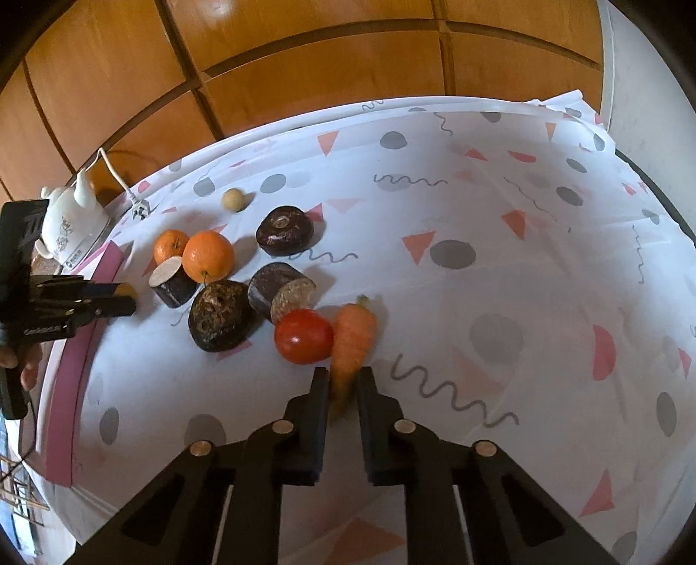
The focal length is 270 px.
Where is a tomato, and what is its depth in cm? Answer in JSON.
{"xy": [303, 336], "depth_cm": 12.5}
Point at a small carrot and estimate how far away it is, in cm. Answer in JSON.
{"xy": [356, 324], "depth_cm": 12.9}
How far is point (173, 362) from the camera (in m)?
0.15
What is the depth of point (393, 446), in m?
0.07
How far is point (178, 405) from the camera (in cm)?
13.5
